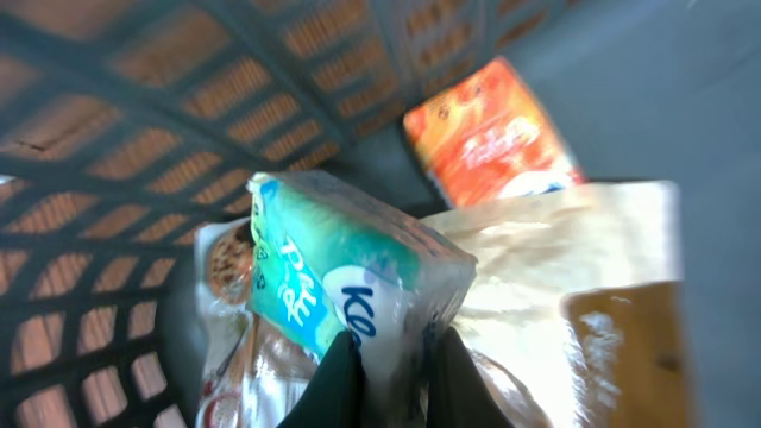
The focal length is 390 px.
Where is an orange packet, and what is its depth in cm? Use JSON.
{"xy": [488, 142], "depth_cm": 15.9}
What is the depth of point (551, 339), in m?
0.146
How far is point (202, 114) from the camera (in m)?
0.111
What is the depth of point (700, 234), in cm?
16.6
